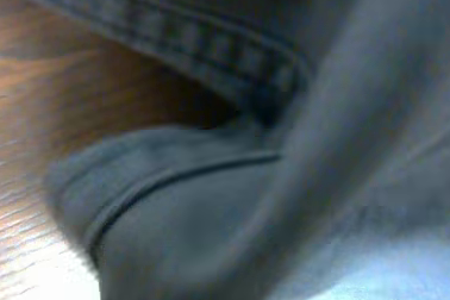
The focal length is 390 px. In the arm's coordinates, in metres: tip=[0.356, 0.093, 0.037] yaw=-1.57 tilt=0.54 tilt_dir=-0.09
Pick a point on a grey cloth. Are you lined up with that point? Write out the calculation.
Grey cloth: at (369, 80)
Where the gripper would land: (168, 222)
Offset right in the image ≈ 0.078 m
Offset up in the image ≈ 0.054 m
Image right, in the arm's axes = (cos(yaw), sin(yaw)) = (cos(-1.57), sin(-1.57)) = (0.001, -1.000)
Image up, in the arm's axes = (-sin(yaw), cos(yaw)) = (1.000, 0.001)
Move = offset right * image right + offset up * image up = 0.078 * (0.001, -1.000) + 0.054 * (1.000, 0.001) = (0.054, -0.078) m
Goal = tip + move = (0.356, 0.093) + (0.054, -0.078) = (0.410, 0.015) m
Distance to move = sqrt(0.054^2 + (-0.078)^2) = 0.095 m
Lined up (within 0.02 m)? 0.095 >= 0.02, so no
